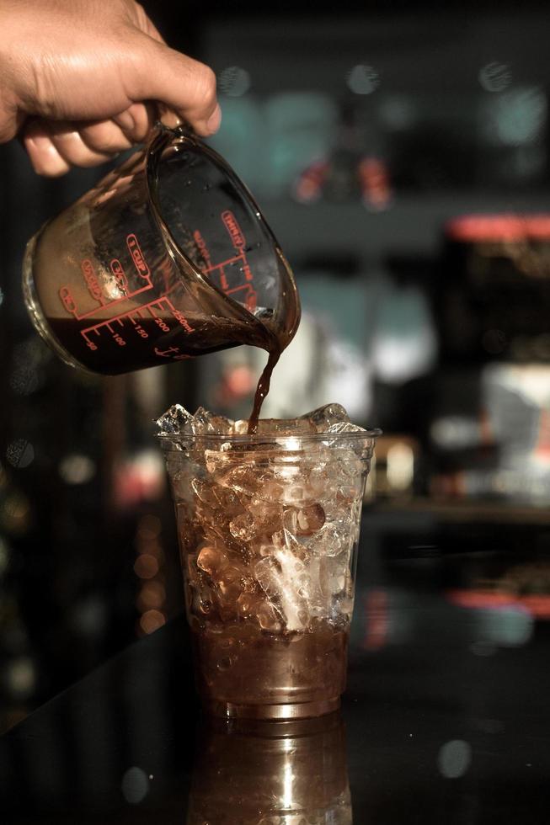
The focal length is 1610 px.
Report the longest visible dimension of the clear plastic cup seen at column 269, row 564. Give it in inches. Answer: About 4.4 in.
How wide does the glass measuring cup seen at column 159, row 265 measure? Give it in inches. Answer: Best guess: 3.7 in.
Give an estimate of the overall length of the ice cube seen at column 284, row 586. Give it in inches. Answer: 1.2 in, roughly.
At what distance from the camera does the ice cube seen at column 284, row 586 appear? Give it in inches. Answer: Estimated at 24.5 in.
